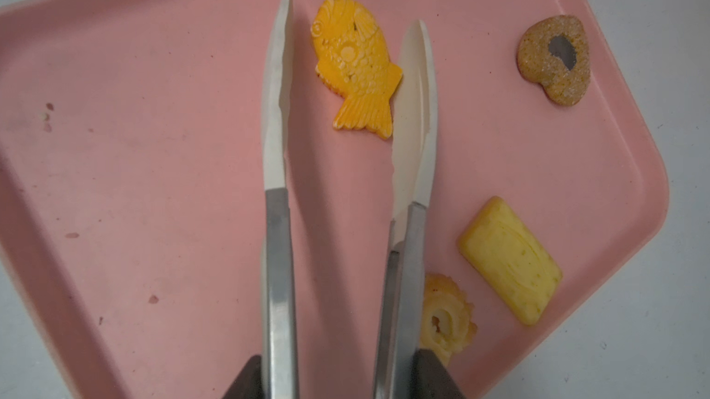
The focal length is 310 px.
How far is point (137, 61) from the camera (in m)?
0.135
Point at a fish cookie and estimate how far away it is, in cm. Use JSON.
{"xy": [354, 64], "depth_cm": 14.6}
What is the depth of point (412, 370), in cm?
7.9
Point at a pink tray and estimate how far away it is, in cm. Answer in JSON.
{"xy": [143, 146], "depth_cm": 13.2}
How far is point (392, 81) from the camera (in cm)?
15.0
